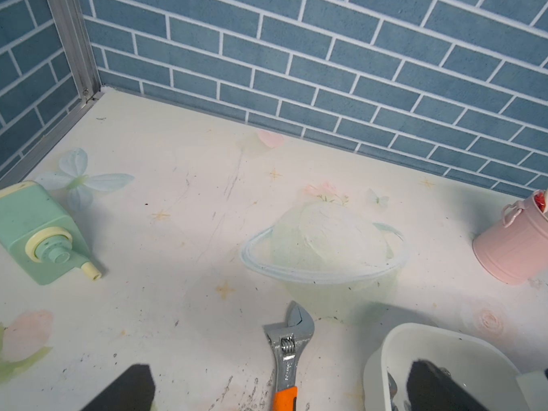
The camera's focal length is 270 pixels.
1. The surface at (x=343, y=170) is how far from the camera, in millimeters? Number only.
519
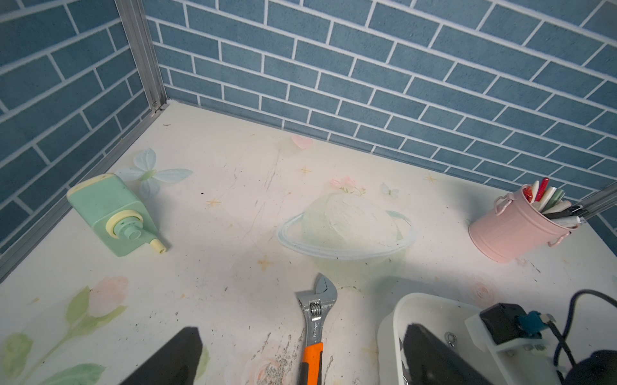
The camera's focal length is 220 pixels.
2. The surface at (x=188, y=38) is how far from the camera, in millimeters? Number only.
457
